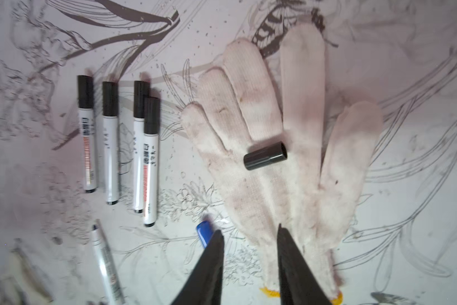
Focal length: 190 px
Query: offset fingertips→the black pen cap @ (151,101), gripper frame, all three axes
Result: 0.099 metres to the left, 0.032 metres up and 0.116 metres forward, relative to the hand.
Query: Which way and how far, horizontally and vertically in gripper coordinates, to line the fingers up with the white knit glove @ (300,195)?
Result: To center the white knit glove @ (300,195) on the tool axis, the gripper moves 0.040 metres to the right and 0.022 metres down.
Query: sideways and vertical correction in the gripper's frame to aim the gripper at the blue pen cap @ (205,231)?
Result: To line the gripper up with the blue pen cap @ (205,231) in its own frame, it should move 0.048 metres to the left and 0.085 metres down.
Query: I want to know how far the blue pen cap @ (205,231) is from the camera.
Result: It's about 0.197 metres away.
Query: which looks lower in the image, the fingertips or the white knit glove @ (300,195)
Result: In the image, the fingertips appear lower than the white knit glove @ (300,195).
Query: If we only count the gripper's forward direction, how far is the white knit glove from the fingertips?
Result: 0.055 metres ahead.
